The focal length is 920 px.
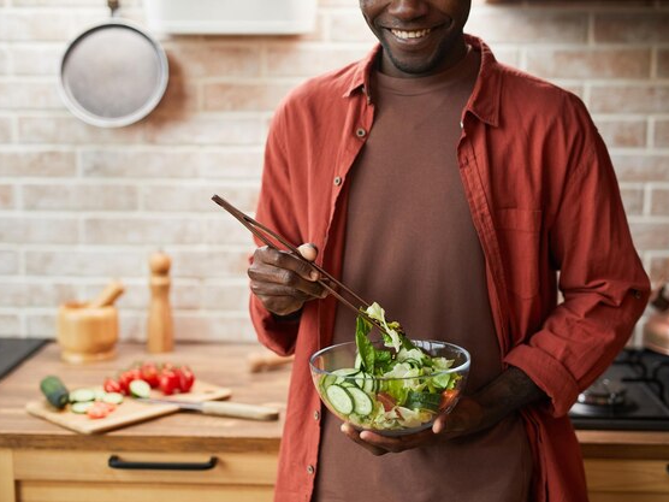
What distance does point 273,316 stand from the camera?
64.1 inches

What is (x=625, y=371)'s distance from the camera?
2.14 m

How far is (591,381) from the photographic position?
1.51m

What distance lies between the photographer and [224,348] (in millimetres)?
2343

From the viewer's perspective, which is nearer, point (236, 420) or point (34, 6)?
point (236, 420)

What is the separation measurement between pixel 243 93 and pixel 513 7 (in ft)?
2.25

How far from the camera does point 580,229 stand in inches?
58.9

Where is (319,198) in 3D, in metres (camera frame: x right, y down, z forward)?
(-0.03, -0.09, 1.56)

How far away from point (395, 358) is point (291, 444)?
0.31 m

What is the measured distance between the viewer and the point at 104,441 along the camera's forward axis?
175cm

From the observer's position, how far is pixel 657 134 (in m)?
2.25

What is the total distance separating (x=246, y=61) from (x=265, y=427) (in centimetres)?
95

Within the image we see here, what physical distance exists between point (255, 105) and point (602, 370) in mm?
1150

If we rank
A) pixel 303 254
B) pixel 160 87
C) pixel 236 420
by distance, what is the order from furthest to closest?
pixel 160 87, pixel 236 420, pixel 303 254

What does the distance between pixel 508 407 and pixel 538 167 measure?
15.3 inches

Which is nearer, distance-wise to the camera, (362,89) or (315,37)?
(362,89)

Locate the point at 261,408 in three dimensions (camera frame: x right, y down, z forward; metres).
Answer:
(-0.14, 0.31, 1.83)

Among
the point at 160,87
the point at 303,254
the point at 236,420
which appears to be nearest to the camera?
the point at 303,254

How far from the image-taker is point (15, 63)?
229 cm

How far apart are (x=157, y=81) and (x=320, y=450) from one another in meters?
1.11

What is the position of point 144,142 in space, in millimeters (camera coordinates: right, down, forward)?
(-478, -273, 2312)

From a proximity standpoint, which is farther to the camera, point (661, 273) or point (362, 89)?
point (661, 273)

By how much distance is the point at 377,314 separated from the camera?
136 centimetres
